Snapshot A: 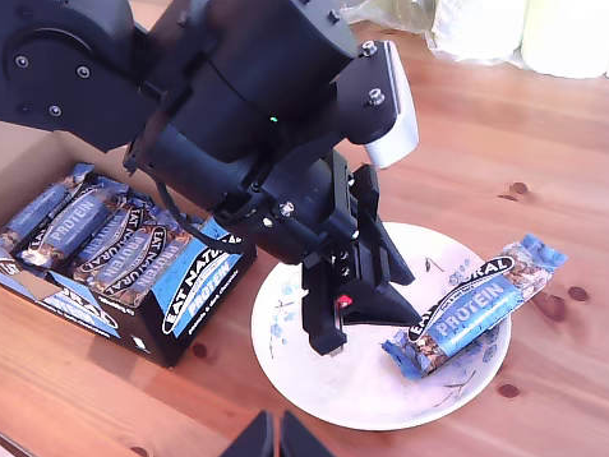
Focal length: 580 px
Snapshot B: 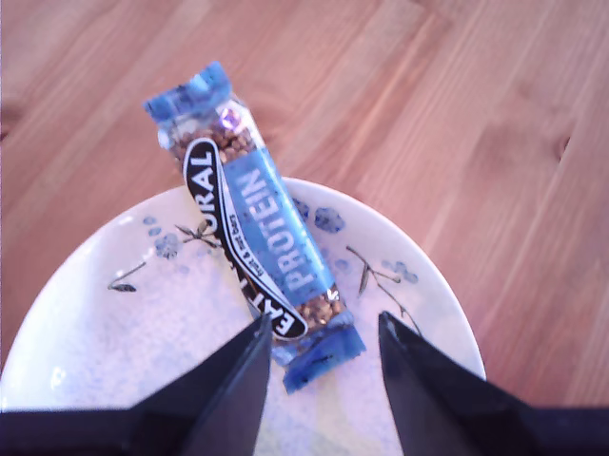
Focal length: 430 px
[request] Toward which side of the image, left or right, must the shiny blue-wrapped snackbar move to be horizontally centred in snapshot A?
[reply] Left.
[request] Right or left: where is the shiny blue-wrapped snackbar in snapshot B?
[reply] Left.
